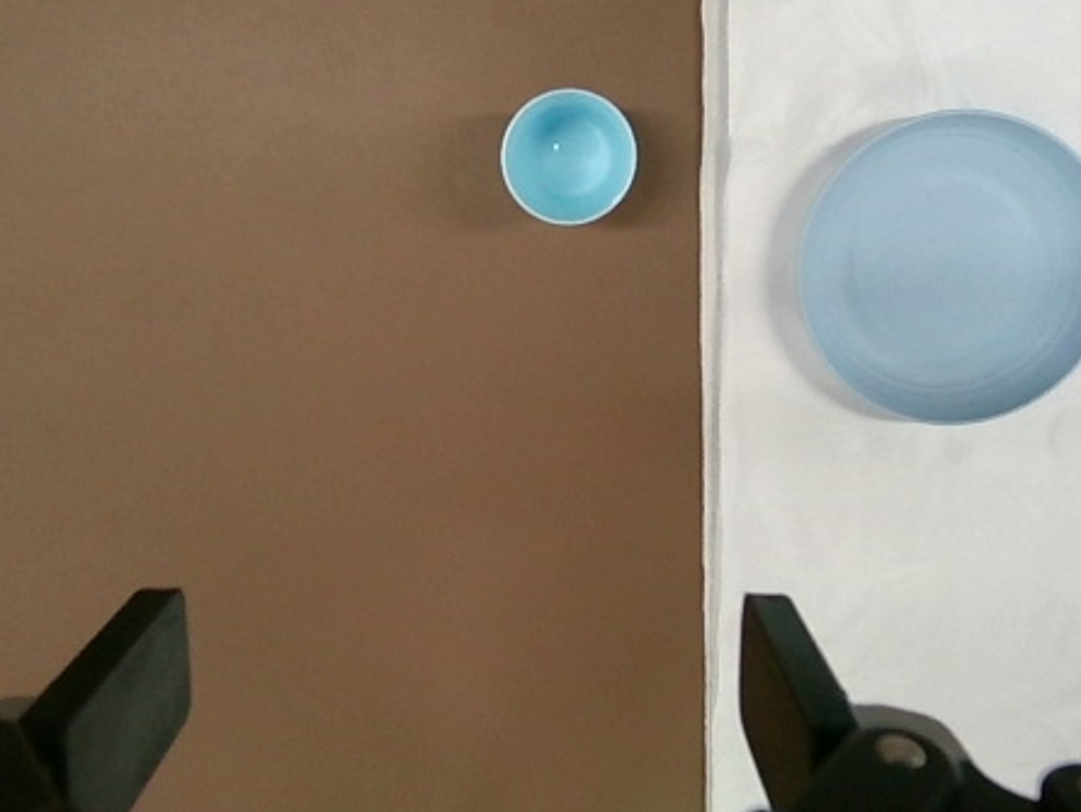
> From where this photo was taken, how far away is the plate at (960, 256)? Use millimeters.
600 millimeters or so.
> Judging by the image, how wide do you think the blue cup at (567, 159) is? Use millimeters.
Something like 82 millimeters.
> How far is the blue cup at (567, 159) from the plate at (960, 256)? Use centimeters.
Looks like 26.0 centimeters.
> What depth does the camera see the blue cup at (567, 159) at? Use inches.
Close to 23.7 inches.
